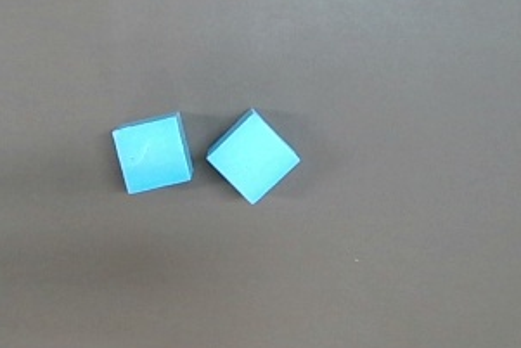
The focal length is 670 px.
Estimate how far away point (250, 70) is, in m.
0.65
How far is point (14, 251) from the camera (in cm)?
69.1
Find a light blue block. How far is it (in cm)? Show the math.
Location: (251, 158)
Edge pixels: (226, 131), (278, 183)
Apparent size = sqrt((278 - 226)^2 + (183 - 131)^2) = 74 px
Physical size ≈ 6.6 cm
Distance = focal length * physical size / apparent size = 670 * 6.6 / 74 = 59.8 cm
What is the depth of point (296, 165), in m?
0.61
